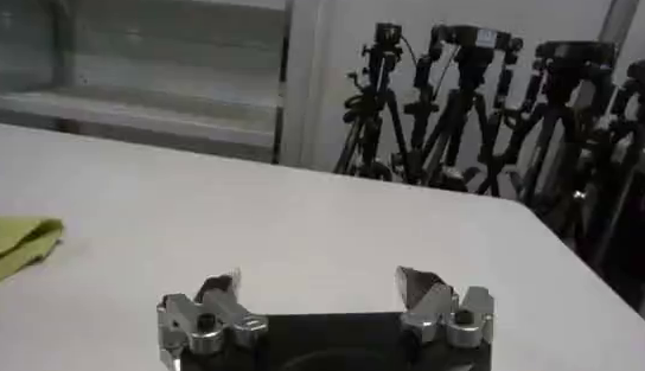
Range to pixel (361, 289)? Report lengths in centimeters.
Roughly 36 cm from the viewpoint.

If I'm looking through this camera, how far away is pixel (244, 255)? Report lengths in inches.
Somewhere near 15 in.

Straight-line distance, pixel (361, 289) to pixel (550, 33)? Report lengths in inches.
61 in

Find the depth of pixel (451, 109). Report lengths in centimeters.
Its depth is about 120 cm.

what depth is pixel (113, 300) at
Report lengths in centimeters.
The depth is 30 cm.

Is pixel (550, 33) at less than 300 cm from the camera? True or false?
true

